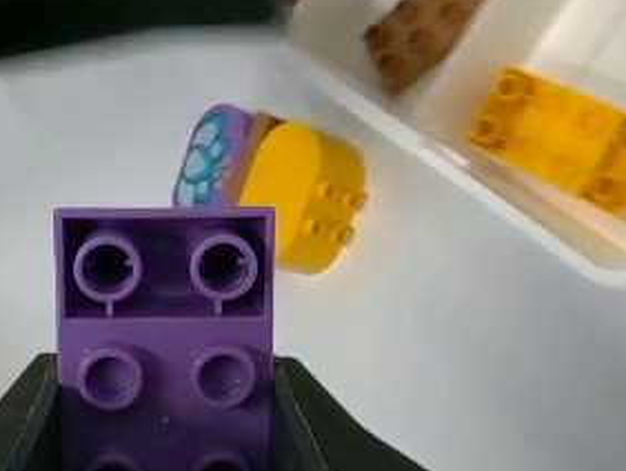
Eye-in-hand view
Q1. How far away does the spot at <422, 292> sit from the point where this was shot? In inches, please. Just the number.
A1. 14.0

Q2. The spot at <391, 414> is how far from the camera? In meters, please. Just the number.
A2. 0.353

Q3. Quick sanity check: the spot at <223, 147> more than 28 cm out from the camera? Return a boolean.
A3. True

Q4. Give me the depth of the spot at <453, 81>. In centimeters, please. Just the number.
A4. 32.9

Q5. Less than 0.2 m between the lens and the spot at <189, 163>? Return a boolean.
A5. False

